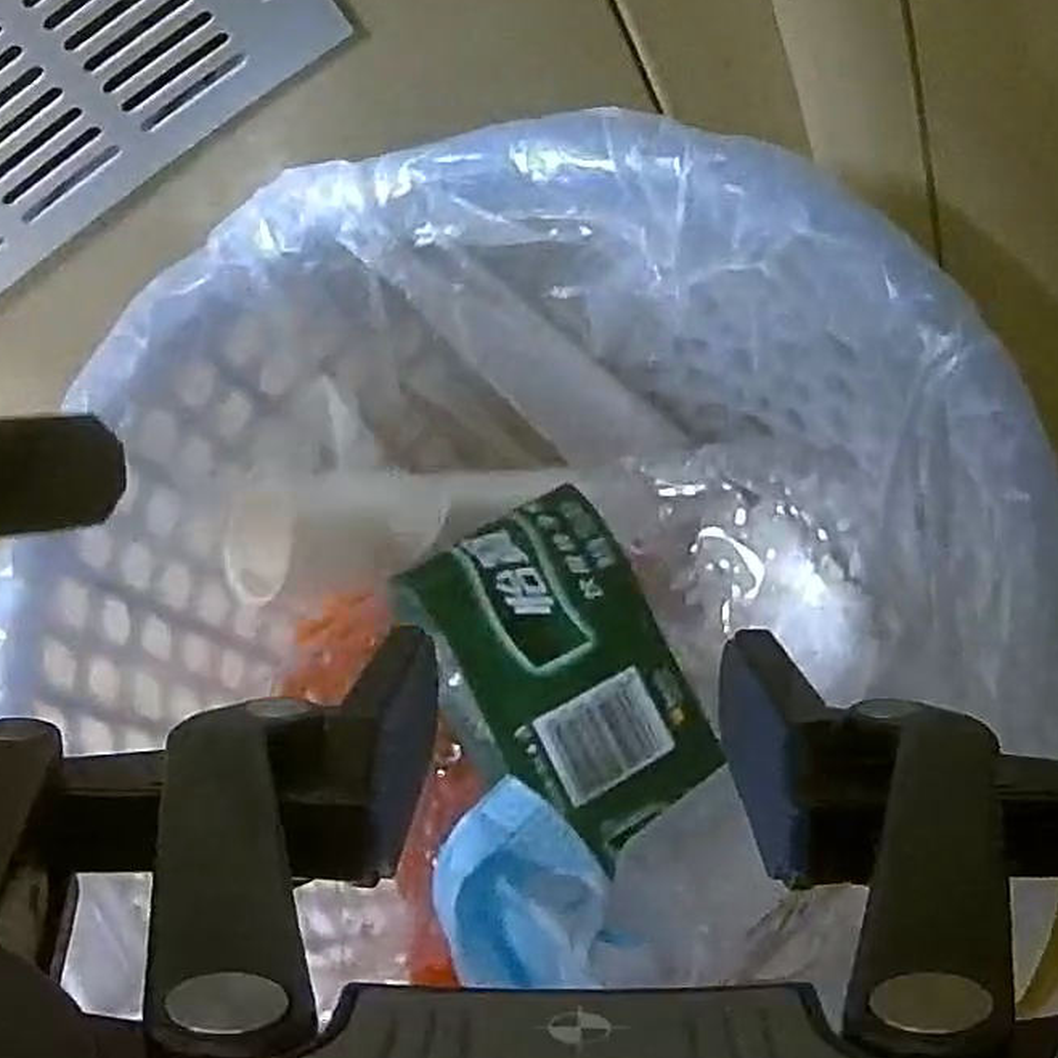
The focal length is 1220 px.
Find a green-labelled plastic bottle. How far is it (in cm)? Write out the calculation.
Position in the image: (573, 657)
Endpoints: (482, 528), (644, 827)
Apparent size = sqrt((644 - 482)^2 + (827 - 528)^2) = 340 px
True size ≈ 8.0 cm
Depth = focal length * true size / apparent size = 1220 * 8.0 / 340 = 28.7 cm
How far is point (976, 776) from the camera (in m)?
0.08
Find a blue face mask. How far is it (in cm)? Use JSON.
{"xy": [525, 906], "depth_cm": 23.3}
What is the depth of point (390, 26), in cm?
28.1
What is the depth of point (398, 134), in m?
0.31
